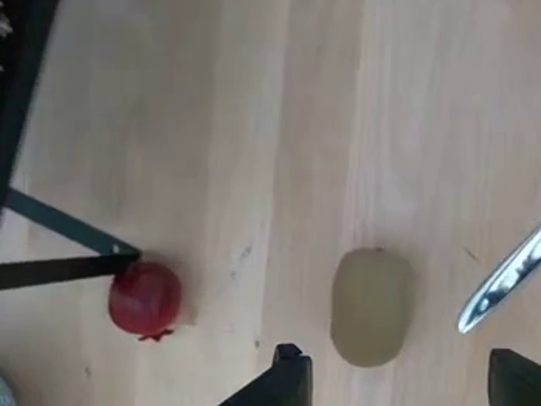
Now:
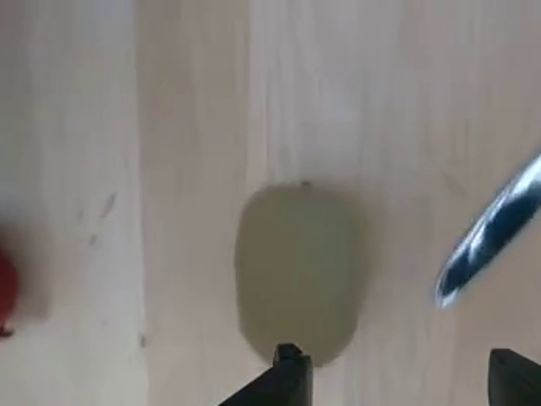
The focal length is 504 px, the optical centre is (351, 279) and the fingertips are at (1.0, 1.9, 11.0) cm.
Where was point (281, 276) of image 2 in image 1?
[361, 305]
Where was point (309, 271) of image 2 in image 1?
[378, 304]
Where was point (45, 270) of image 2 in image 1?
[198, 292]
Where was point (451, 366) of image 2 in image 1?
[466, 374]
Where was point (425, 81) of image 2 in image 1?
[457, 190]
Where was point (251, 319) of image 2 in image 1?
[338, 334]
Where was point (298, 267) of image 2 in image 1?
[372, 301]
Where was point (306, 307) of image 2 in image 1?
[374, 325]
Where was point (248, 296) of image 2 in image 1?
[338, 319]
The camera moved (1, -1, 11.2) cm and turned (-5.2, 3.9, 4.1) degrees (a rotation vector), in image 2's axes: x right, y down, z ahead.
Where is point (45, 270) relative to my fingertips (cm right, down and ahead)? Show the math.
In image 1: (198, 292)
Lens distortion: small
With the camera's turn undone = (198, 292) rotated by (5.2, -3.9, -4.1) degrees = (159, 258)
Shift in x = 159 - 45 = 114 px
Pixels from centre = 159 - 351 = -192 px
Depth = (focal length × move right - pixels from centre × move ahead) / shift = (504 × 1 - (-192) × 11.2) / 114 = (504 - (-2150.4)) / 114 = 2654.4 / 114 = 23.3 cm
Right of the camera = (x - centre x) × depth / focal length = (45 - 351) × 23.3 / 504 = -14.1 cm
Down from the camera = (y - centre y) × depth / focal length = (270 - 279) × 23.3 / 504 = -0.4 cm
From the fingertips = (right, down, depth) - fingertips = (-14.1, -0.4, 23.3) - (1.0, 1.9, 11.0) = (-15.1, -2.3, 12.3) cm
Between the fingers? no
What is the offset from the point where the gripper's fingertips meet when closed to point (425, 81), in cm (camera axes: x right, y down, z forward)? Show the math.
In image 1: (457, 190)
Lens distortion: small
With the camera's turn undone = (457, 190) rotated by (5.2, -3.9, -4.1) degrees = (415, 137)
Shift in y = 137 - 81 = 56 px
Pixels from centre = 137 - 279 = -142 px
Depth = (focal length × move down - pixels from centre × move ahead) / shift = (504 × (-1) - (-142) × 11.2) / 56 = (-504 - (-1590.4)) / 56 = 1086.4 / 56 = 19.4 cm
Right of the camera = (x - centre x) × depth / focal length = (425 - 351) × 19.4 / 504 = 2.8 cm
Down from the camera = (y - centre y) × depth / focal length = (81 - 279) × 19.4 / 504 = -7.6 cm
From the fingertips = (right, down, depth) - fingertips = (2.8, -7.6, 19.4) - (1.0, 1.9, 11.0) = (1.8, -9.5, 8.4) cm
Between the fingers? no
